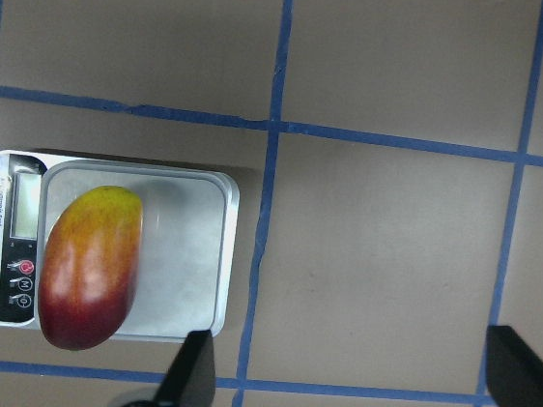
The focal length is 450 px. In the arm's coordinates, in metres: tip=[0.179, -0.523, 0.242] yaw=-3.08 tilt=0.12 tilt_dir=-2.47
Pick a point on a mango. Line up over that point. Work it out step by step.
Mango: pixel (89, 274)
Going straight down, the gripper lands at: (299, 227)
Offset right in the image ≈ -0.146 m
Offset up in the image ≈ -0.008 m
Image right, in the arm's axes = (cos(yaw), sin(yaw)) = (cos(-3.08), sin(-3.08)) = (-0.998, -0.062)
Image up, in the arm's axes = (-sin(yaw), cos(yaw)) = (0.062, -0.998)
Move = offset right × image right + offset up × image up = -0.146 × (-0.998, -0.062) + (-0.008) × (0.062, -0.998) = (0.145, 0.017) m
Goal = tip + move = (0.179, -0.523) + (0.145, 0.017) = (0.324, -0.506) m
Distance to move = √(0.145² + 0.017²) = 0.146 m
Lined up before moving (within 0.02 m)? 0.146 ≥ 0.02, so no
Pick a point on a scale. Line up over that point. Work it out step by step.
Scale: pixel (189, 204)
Going straight down, the gripper lands at: (299, 227)
Offset right in the image ≈ -0.091 m
Offset up in the image ≈ 0.030 m
Image right, in the arm's axes = (cos(yaw), sin(yaw)) = (cos(-3.08), sin(-3.08)) = (-0.998, -0.062)
Image up, in the arm's axes = (-sin(yaw), cos(yaw)) = (0.062, -0.998)
Move = offset right × image right + offset up × image up = -0.091 × (-0.998, -0.062) + 0.030 × (0.062, -0.998) = (0.093, -0.024) m
Goal = tip + move = (0.179, -0.523) + (0.093, -0.024) = (0.272, -0.547) m
Distance to move = √(0.093² + (-0.024)²) = 0.096 m
Lined up before moving (within 0.02 m)? 0.096 ≥ 0.02, so no
